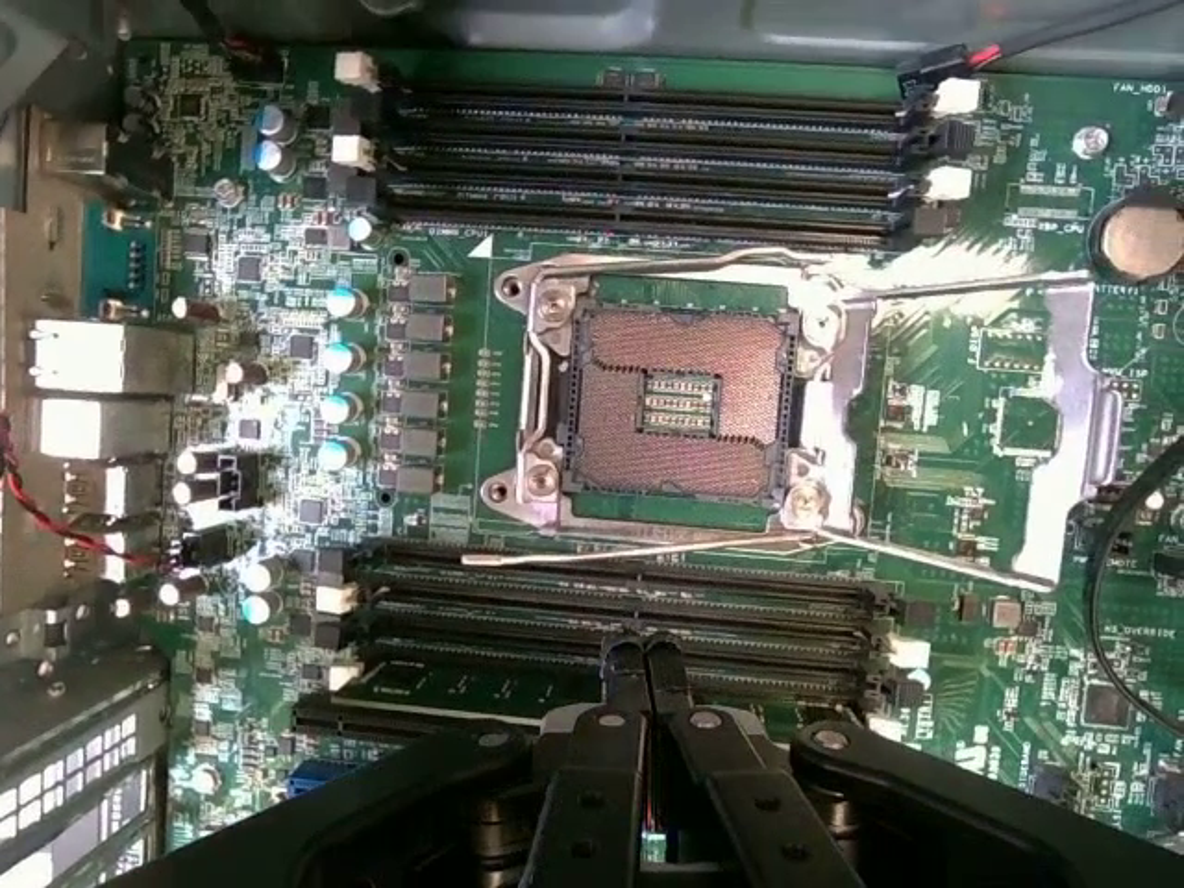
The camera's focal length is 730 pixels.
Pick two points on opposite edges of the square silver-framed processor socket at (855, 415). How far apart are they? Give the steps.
Physical size ≈ 13.2 cm
Endpoints: (521, 388), (1115, 436)
Apparent size = √((1115 - 521)² + (436 - 388)²) = 596 px
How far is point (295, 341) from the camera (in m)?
0.205
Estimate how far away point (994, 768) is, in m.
0.197
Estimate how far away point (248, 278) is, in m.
0.205
